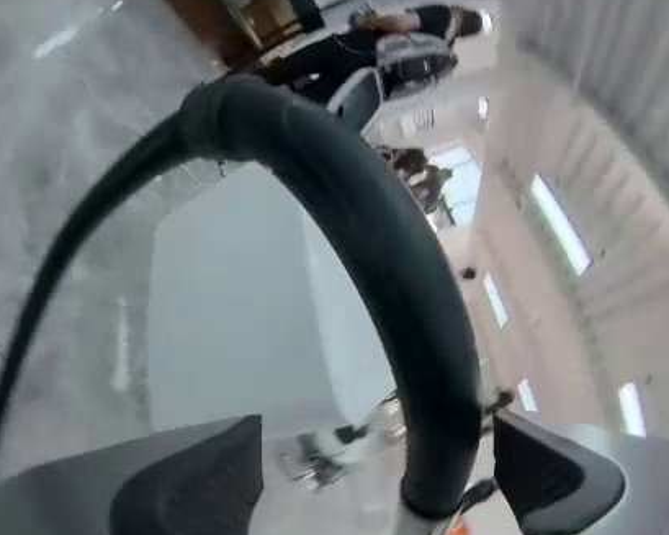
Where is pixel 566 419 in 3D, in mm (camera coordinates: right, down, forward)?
(3848, 2544, 2568)

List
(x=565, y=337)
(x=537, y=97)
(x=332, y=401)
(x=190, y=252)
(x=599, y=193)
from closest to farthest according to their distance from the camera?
1. (x=332, y=401)
2. (x=190, y=252)
3. (x=599, y=193)
4. (x=537, y=97)
5. (x=565, y=337)

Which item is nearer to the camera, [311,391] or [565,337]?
[311,391]

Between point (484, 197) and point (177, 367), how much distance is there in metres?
5.009

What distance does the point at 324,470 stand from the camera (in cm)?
107.5

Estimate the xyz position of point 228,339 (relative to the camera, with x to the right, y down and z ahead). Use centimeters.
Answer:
(-24.3, 15.7, 53.9)

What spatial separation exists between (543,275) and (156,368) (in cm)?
426.1

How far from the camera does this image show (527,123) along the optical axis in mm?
2354

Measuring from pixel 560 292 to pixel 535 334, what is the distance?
5.460 ft

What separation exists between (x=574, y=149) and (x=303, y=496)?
3.583m

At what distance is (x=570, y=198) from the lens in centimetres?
201.7

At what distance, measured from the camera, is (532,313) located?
3.491 metres

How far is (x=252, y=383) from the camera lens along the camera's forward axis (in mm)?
476

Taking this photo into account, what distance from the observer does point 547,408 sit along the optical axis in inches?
127.39

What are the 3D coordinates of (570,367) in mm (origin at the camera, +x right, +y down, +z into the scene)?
(3460, 1438, 2475)

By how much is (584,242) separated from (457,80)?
2.303 metres

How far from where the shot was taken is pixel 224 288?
59.2 centimetres

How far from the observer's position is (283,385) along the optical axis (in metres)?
0.446

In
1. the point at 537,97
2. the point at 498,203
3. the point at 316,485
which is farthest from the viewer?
the point at 498,203

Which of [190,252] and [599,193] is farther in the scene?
[599,193]

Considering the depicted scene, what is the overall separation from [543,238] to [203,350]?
3.839 metres

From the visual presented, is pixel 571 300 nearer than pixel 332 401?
No

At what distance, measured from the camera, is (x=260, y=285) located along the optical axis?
1.791 ft
